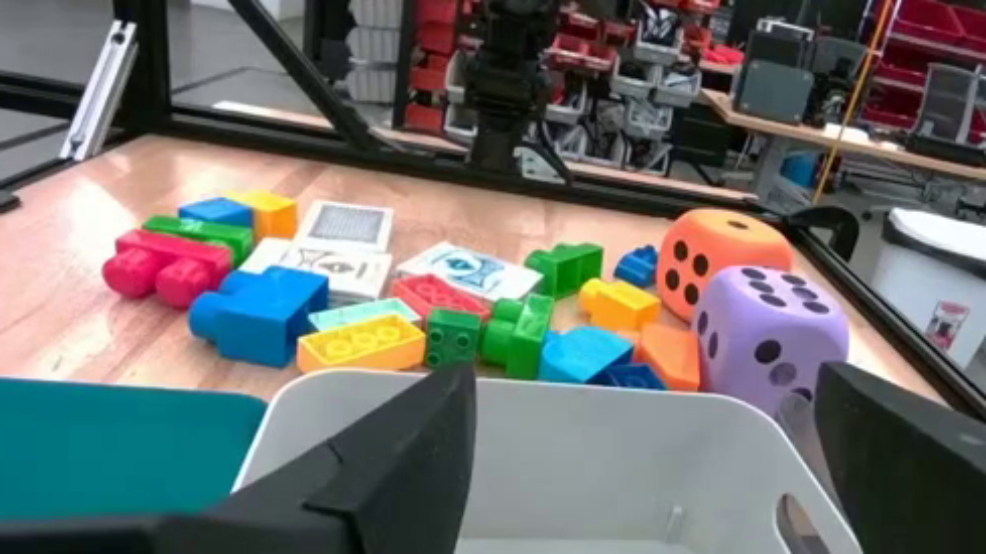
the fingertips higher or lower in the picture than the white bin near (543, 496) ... higher
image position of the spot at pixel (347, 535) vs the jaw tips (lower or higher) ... lower
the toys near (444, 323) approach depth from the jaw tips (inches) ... 10
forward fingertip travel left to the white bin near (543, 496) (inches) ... 5
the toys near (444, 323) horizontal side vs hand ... left
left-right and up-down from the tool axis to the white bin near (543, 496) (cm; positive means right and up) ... [-3, -13]
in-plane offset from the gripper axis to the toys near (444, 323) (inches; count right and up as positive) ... [-4, -4]
